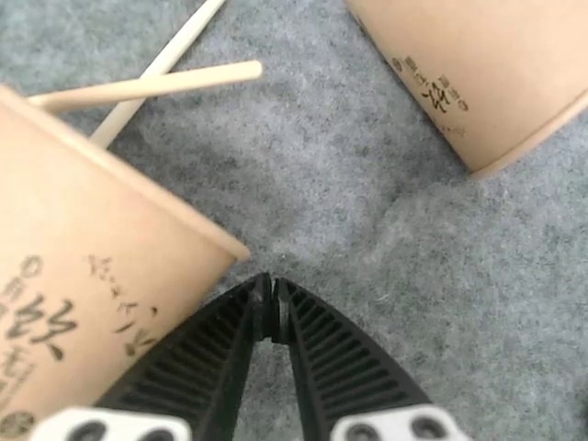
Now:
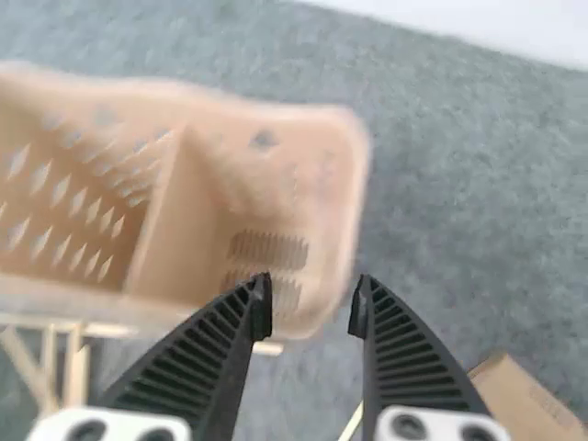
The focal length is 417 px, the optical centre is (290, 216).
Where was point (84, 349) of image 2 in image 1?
out of view
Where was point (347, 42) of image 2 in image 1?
out of view
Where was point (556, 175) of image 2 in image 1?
out of view
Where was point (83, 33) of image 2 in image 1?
out of view
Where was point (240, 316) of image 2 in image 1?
on the gripper
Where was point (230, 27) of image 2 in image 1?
out of view
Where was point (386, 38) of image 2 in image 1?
out of view
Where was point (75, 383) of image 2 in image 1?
out of view
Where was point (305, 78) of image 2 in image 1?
out of view
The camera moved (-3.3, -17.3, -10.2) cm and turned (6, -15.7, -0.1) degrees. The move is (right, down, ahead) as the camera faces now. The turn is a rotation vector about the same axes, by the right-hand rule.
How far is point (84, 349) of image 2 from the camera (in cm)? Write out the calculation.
Match in image 1: out of view, so can't triangulate
Estimated depth ≈ 28.6 cm
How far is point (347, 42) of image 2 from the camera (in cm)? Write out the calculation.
Match in image 1: out of view, so can't triangulate
Estimated depth ≈ 34.1 cm
